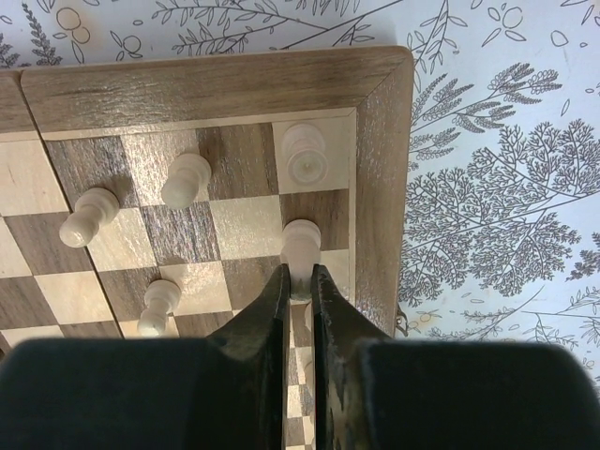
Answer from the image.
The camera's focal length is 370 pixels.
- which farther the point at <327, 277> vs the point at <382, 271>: the point at <382, 271>
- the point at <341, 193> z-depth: 0.159 meters
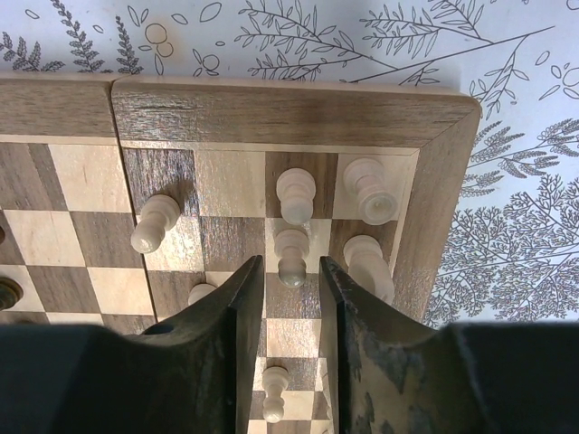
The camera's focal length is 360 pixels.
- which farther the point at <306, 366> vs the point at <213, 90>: the point at <306, 366>
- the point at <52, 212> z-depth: 0.156 meters
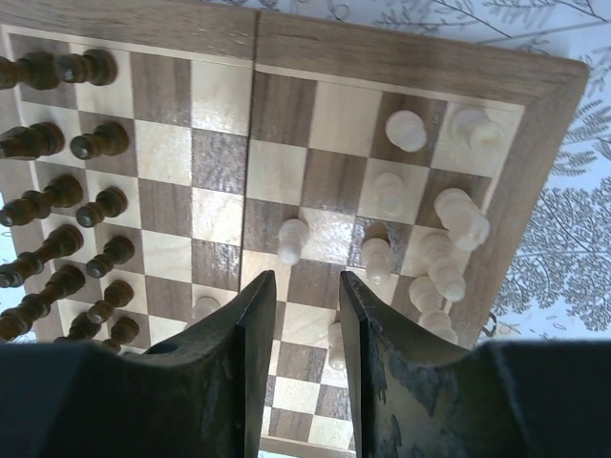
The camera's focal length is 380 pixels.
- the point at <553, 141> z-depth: 0.168 meters
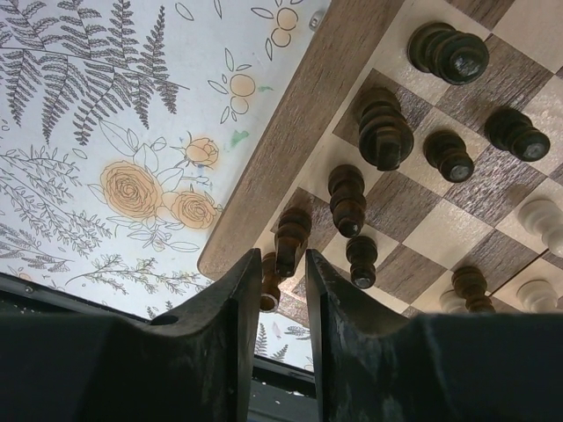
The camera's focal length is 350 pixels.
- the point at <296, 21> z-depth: 0.153 meters
